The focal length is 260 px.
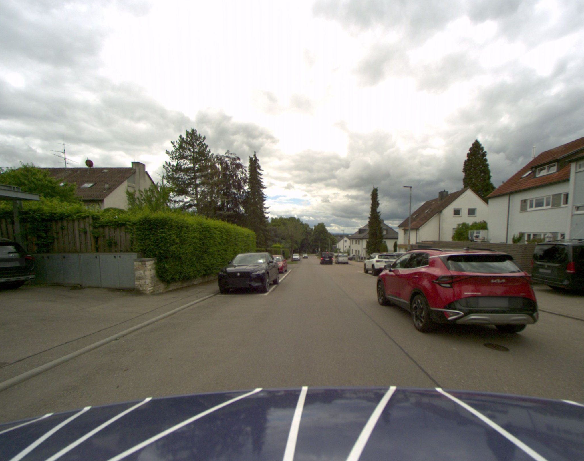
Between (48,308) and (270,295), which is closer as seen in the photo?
(48,308)

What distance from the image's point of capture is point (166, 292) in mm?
10184

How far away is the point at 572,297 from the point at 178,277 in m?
11.1

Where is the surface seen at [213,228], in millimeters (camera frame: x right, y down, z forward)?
(-4002, -75, 13833)

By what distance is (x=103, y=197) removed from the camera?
29.0 m

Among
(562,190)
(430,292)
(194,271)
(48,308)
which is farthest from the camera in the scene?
(562,190)

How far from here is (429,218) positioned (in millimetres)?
35452

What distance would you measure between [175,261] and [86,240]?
10.6 ft

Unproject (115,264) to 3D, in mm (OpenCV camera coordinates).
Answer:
(-6086, 1222, 9305)

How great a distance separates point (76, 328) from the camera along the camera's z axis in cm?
587

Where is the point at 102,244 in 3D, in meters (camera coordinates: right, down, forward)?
(-7.12, 0.57, 10.23)

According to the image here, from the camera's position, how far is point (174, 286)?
10.8 meters

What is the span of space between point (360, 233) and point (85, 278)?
67.5 metres

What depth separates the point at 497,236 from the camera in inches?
958

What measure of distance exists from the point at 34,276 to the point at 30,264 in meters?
0.42

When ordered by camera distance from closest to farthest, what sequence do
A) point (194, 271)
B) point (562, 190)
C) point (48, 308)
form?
point (48, 308) < point (194, 271) < point (562, 190)

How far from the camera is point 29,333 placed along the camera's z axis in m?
5.43

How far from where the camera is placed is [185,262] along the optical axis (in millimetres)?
10983

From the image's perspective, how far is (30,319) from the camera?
252 inches

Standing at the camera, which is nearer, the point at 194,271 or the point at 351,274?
the point at 194,271

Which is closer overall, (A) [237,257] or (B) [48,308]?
(B) [48,308]

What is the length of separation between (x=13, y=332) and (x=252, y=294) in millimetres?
6697

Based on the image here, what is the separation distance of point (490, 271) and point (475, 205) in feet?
123
